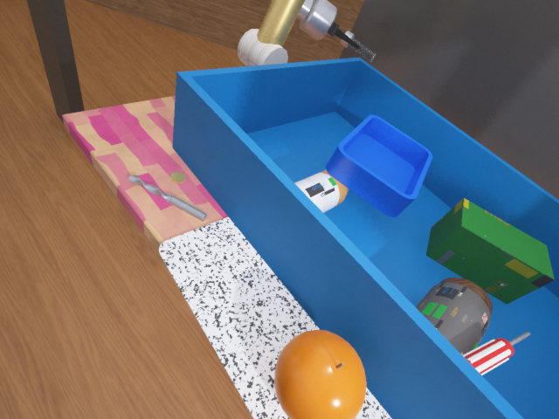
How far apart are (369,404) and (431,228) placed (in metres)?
0.315

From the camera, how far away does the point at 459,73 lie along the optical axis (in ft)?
2.256

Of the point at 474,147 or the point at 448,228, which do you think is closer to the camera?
the point at 448,228

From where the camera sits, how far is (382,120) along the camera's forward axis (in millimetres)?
529

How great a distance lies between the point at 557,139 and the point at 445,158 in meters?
0.271

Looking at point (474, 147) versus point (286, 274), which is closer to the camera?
point (286, 274)

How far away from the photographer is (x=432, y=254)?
0.466m

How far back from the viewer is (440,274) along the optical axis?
456mm

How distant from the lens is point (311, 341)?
265mm

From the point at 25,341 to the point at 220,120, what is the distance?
1129 millimetres

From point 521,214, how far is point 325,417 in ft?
1.544

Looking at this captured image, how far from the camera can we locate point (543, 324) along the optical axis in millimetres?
453

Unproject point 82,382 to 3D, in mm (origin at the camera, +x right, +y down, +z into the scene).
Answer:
(-624, 549, 970)

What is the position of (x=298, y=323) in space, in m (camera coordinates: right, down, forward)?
(0.021, 0.128, 0.343)

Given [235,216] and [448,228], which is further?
[448,228]

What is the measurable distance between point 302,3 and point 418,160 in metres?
0.317

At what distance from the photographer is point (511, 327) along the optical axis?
0.430 metres

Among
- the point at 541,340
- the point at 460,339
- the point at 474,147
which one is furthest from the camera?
the point at 474,147

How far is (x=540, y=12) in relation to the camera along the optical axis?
0.566m

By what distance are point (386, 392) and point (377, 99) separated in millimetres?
511

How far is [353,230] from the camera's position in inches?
18.18

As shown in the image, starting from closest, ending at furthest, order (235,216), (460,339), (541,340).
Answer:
(460,339) → (235,216) → (541,340)

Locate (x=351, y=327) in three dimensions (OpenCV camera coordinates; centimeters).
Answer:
(7.2, 11.8, 30.4)
